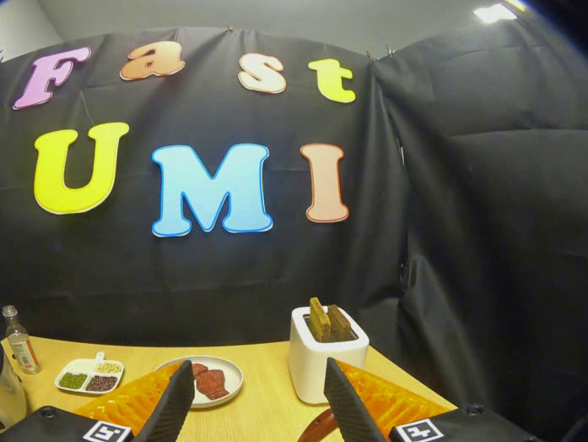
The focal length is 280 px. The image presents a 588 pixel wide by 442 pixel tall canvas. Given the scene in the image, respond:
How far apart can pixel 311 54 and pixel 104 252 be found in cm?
124.0

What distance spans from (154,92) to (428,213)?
1.063m

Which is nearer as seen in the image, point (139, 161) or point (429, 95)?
point (139, 161)

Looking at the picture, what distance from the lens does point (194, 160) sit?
2.577 feet

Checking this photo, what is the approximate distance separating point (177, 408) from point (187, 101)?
95.3cm

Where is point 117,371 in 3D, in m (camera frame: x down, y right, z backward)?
(0.384, -0.398, -0.429)

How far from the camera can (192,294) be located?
29.61 inches

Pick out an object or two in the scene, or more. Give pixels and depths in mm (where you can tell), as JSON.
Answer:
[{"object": "red label", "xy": [21, 351]}, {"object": "light wooden table", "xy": [256, 423], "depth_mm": 337}]

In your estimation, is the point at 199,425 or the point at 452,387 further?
the point at 452,387

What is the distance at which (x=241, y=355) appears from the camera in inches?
23.68

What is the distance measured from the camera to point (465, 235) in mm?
746

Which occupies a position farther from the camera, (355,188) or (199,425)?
(355,188)

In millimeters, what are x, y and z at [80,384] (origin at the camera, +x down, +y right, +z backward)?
(386, -448, -333)

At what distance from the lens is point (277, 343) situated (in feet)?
2.225

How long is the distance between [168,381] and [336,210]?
2.921ft

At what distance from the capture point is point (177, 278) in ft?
2.426

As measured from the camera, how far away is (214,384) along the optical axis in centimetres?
44.2

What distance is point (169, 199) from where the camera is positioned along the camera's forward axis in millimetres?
749
